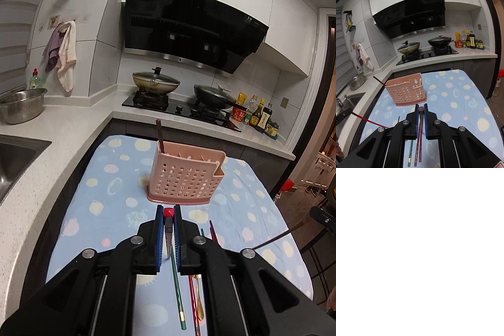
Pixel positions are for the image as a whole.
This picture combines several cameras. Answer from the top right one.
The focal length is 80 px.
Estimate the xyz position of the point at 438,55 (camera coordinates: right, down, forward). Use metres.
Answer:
(0.205, -0.311, 0.822)

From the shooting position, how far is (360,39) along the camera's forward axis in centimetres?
65.2

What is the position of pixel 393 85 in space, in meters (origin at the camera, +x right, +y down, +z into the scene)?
(-0.123, 0.007, 0.358)

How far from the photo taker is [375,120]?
371 millimetres

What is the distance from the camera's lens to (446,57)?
733 millimetres

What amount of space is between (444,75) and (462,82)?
0.472 feet

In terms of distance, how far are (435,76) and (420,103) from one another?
0.852ft

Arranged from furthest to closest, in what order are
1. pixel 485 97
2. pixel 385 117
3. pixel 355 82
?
pixel 485 97, pixel 355 82, pixel 385 117

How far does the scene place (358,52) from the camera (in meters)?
0.711

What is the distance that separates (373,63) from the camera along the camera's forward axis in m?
0.837

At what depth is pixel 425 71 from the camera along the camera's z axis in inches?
33.25

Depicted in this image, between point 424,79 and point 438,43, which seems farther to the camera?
point 438,43

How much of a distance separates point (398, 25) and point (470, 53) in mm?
1027

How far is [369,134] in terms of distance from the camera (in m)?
0.298

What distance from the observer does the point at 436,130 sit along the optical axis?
6.5cm

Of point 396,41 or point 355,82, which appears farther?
point 396,41

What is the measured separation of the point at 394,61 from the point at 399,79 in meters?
0.915
